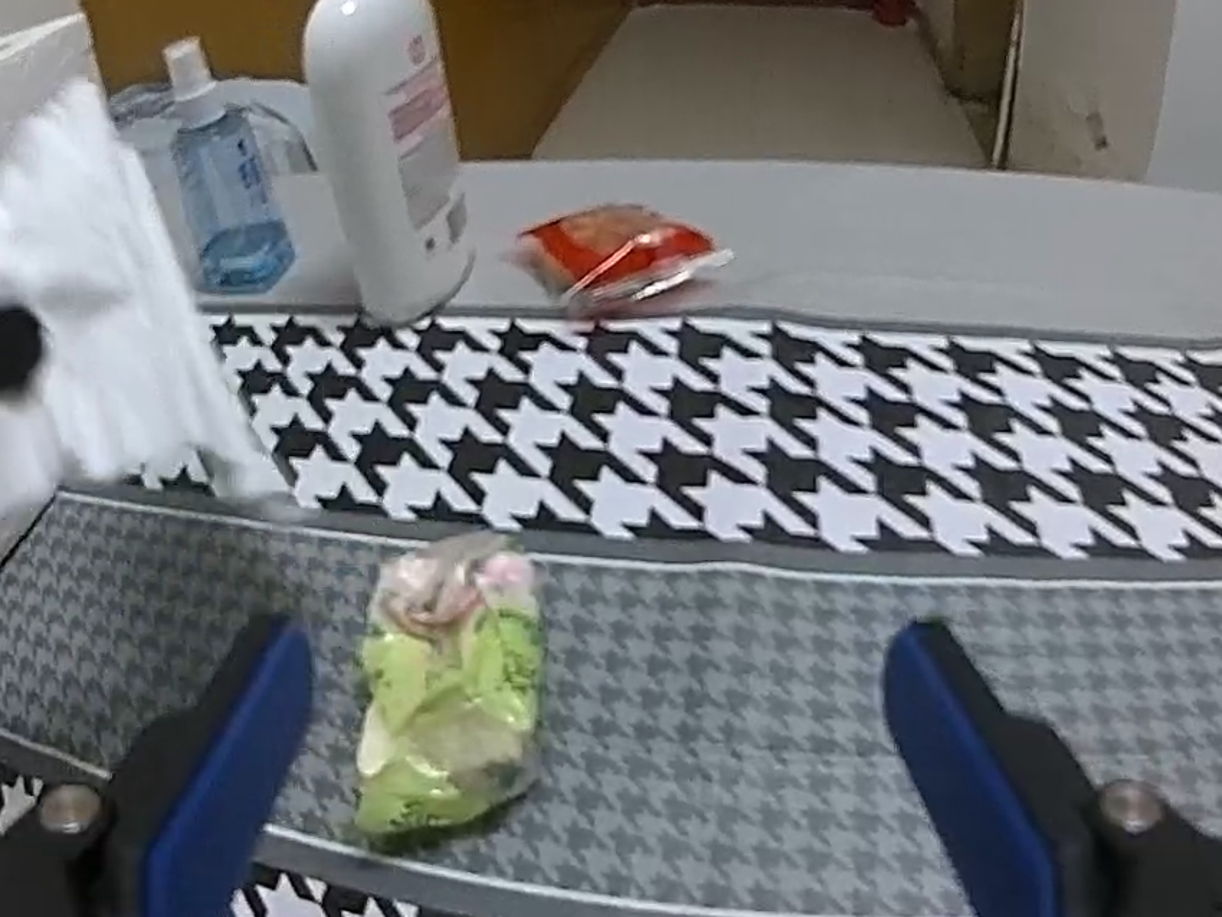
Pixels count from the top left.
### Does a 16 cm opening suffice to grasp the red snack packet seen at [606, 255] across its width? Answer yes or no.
yes

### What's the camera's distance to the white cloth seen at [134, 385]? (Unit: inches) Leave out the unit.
6.8

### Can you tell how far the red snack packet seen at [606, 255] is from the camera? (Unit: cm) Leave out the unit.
35.8

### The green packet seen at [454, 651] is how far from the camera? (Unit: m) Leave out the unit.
0.209

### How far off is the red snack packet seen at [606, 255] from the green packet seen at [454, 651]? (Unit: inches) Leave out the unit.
7.7

